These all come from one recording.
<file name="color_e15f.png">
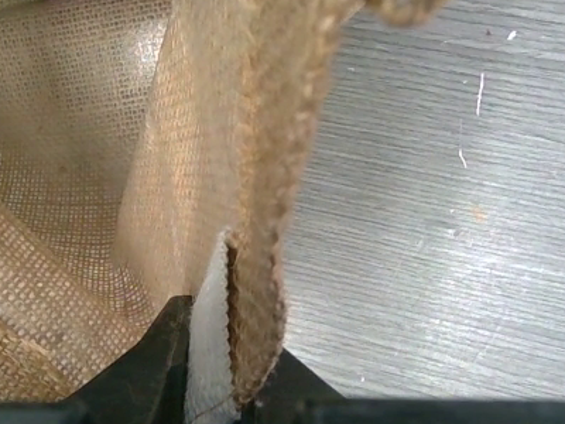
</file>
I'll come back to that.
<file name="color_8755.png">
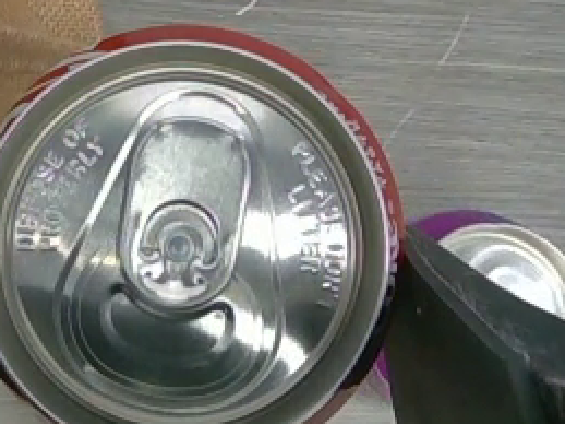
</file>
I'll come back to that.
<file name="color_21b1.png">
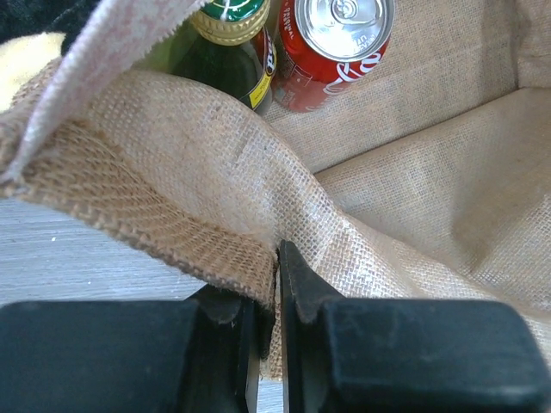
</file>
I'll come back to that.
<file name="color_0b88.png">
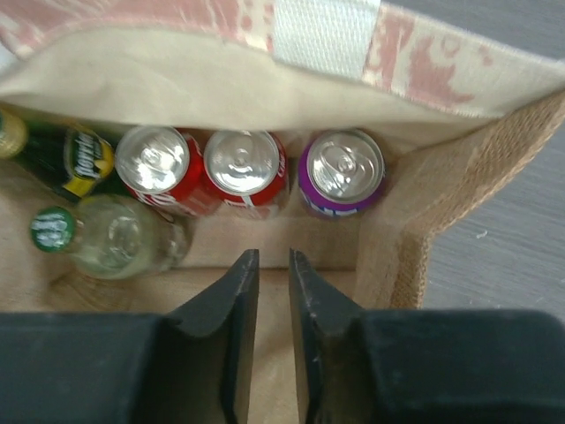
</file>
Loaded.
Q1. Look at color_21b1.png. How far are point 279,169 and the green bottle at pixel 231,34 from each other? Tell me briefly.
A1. Somewhere around 0.057 m.

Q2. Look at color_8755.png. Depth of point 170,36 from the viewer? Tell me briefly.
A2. About 0.121 m.

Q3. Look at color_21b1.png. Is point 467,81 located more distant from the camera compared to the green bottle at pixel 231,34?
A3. yep

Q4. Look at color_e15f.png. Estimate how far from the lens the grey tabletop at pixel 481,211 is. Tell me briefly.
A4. The grey tabletop at pixel 481,211 sits about 0.240 m away.

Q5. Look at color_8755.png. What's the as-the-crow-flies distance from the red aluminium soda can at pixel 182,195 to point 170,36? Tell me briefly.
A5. My estimate is 0.023 m.

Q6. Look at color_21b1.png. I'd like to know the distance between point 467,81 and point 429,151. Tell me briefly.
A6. Roughly 0.080 m in a straight line.

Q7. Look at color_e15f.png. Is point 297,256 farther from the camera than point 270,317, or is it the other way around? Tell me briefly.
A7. That would be point 297,256.

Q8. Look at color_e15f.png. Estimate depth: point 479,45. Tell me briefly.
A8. Somewhere near 0.234 m.

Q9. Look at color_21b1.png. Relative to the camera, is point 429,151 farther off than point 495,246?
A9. yep

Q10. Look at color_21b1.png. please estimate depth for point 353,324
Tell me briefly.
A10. About 0.037 m from the camera.

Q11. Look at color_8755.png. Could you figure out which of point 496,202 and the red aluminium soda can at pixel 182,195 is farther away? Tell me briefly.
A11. Point 496,202 is further.

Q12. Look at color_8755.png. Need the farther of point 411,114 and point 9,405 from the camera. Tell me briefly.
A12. Point 411,114 is deeper.

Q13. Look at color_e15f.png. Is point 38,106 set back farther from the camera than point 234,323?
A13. yep

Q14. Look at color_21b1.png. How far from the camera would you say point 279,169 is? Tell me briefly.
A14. Somewhere near 0.151 m.

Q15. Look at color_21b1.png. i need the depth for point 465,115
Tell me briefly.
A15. It's 0.297 m away.

